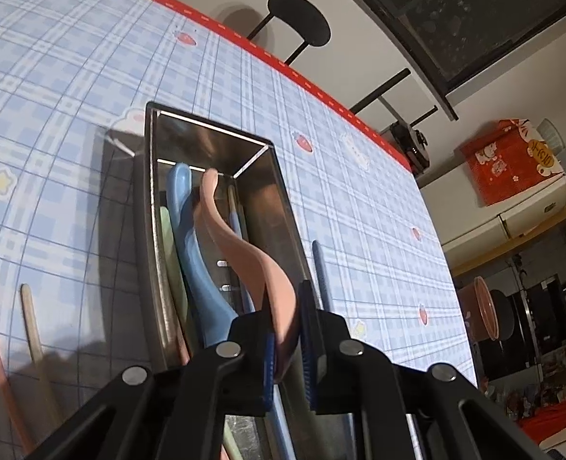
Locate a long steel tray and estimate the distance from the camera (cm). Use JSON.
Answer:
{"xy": [151, 218], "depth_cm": 12.1}

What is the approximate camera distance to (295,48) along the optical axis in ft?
3.375

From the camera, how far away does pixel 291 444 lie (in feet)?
0.463

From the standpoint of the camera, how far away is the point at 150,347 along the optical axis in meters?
0.129

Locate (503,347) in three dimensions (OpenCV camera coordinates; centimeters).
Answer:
(252.1, 138.1, 255.1)

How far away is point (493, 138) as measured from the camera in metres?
1.480

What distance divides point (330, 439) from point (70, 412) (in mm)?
146

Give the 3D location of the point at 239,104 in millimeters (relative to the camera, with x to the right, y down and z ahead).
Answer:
(-44, -125, 280)

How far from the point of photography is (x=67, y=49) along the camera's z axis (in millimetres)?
156

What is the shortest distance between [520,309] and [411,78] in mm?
2942

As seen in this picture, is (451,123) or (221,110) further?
(451,123)

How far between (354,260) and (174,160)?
0.198 m

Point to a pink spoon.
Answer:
(238,242)

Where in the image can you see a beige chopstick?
[36, 334]

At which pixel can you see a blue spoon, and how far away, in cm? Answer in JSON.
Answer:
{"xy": [194, 266], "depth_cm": 15.9}

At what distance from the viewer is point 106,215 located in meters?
0.145

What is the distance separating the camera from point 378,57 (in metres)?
1.135

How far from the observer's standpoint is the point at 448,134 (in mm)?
1614

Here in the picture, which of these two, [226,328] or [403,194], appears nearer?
[226,328]

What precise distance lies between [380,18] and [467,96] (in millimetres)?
793

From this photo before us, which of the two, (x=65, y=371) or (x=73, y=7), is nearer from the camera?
(x=65, y=371)
